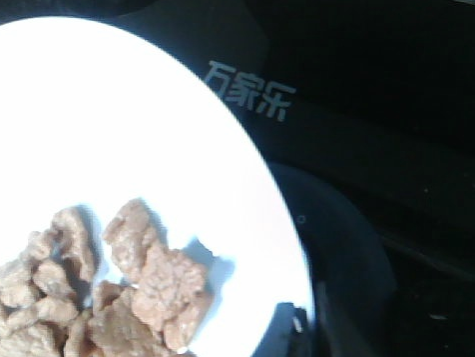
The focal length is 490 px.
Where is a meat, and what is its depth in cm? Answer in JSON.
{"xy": [130, 234], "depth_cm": 14.3}
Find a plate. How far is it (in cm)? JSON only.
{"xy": [99, 122], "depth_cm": 13.9}
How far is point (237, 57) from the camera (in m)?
0.213
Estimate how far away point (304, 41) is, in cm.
20.4
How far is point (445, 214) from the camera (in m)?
0.176
